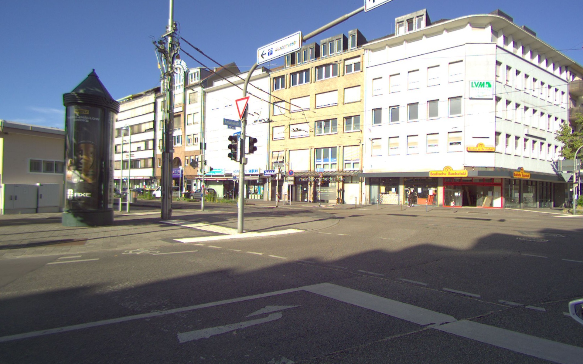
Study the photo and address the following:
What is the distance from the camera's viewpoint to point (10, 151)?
44.8 ft

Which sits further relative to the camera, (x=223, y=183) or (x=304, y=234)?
(x=223, y=183)

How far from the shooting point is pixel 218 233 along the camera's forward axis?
9152 mm

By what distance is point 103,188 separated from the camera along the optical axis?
10.6 metres

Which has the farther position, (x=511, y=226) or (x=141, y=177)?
(x=141, y=177)

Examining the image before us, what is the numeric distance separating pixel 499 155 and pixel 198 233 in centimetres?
2868

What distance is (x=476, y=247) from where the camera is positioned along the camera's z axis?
729 cm

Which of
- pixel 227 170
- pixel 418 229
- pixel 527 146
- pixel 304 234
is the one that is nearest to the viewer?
pixel 304 234

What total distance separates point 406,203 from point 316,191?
10.9 metres

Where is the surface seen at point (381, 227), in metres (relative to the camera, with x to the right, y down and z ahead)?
(3.07, 1.47, 10.51)

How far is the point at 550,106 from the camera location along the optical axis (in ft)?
109

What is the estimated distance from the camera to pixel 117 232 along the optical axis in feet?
28.9

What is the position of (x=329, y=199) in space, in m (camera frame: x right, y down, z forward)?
(4.26, 1.74, 35.96)

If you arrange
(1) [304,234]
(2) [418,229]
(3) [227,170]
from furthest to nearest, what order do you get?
(3) [227,170] → (2) [418,229] → (1) [304,234]

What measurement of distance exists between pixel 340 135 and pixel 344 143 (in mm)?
1035

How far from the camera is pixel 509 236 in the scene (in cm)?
891

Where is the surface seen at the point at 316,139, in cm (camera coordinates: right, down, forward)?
(270, -507, 3529)

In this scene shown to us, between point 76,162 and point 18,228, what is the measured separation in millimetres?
2565

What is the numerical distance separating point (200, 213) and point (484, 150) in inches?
979

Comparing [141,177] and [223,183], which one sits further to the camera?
[141,177]

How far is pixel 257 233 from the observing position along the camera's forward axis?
941 centimetres

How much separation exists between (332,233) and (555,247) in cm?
562

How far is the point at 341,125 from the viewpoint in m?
33.5
